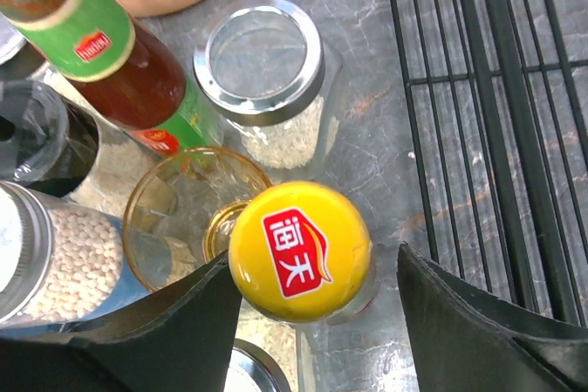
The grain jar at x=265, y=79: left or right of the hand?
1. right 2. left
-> 2. left
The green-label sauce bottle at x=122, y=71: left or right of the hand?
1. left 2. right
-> 1. left
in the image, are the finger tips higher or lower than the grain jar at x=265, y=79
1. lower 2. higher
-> 1. lower
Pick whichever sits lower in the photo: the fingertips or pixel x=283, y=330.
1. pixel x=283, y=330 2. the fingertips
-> 1. pixel x=283, y=330
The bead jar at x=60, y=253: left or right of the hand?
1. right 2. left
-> 2. left
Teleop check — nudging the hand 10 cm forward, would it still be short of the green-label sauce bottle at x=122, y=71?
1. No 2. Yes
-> 1. No
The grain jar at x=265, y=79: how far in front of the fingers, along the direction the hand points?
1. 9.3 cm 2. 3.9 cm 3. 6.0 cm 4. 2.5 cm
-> 1. 9.3 cm
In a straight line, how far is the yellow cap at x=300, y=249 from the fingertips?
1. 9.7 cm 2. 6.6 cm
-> 2. 6.6 cm
